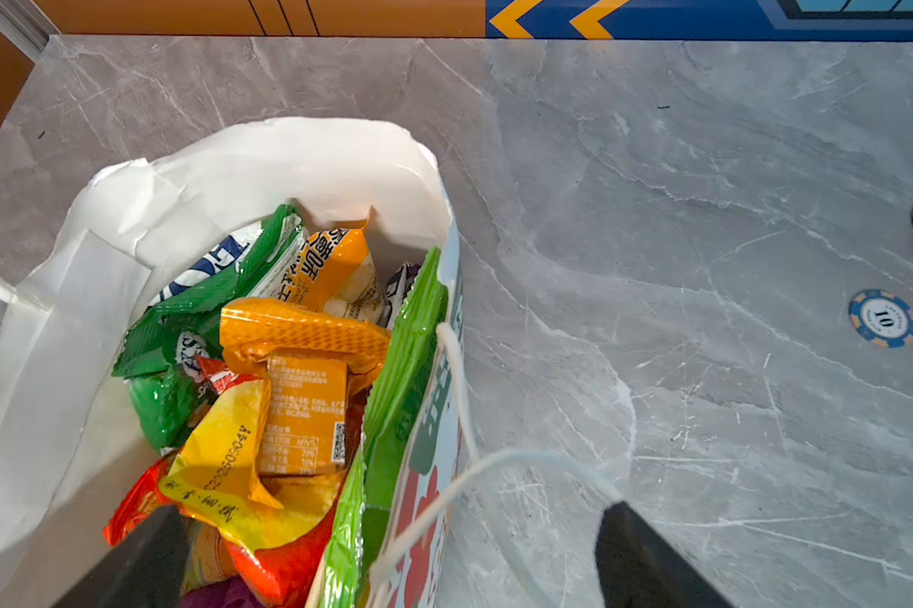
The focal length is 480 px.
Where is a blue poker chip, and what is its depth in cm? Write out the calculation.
Position in the image: (881, 316)
Opposite edges: (875, 343), (891, 293)
Apparent size = sqrt((891 - 875)**2 + (343 - 293)**2) = 52 px
Physical size ~ 3.9 cm
Distance from the camera = focal length * physical size / apparent size = 480 * 3.9 / 52 = 36.0 cm
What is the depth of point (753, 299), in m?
0.38
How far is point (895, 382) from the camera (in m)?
0.34
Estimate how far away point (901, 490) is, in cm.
31.5
